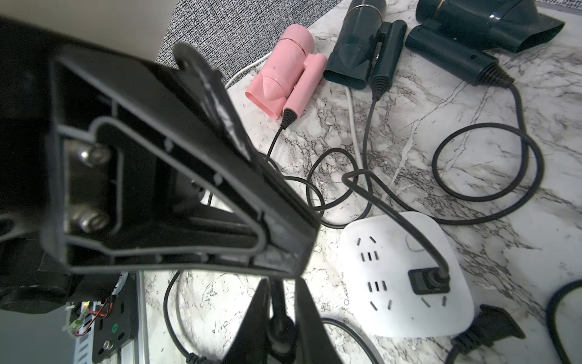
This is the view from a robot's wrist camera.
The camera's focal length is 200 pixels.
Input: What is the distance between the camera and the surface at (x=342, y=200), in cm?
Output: 26.8
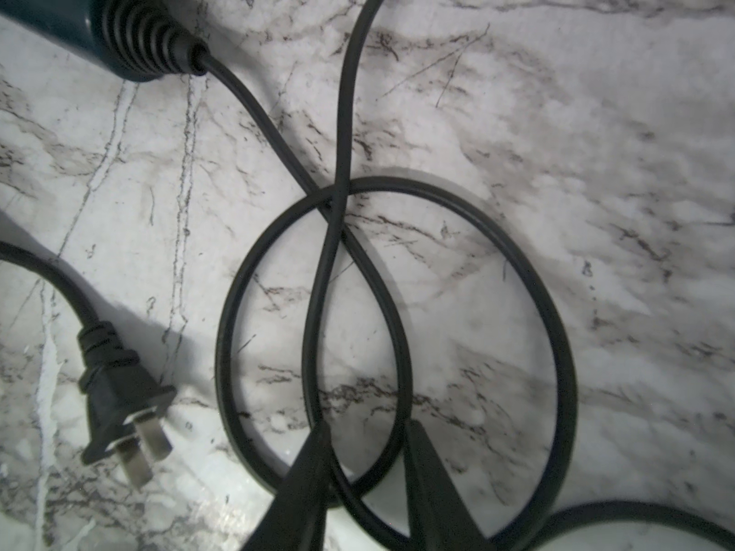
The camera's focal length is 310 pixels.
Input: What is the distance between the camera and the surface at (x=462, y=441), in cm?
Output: 10.0
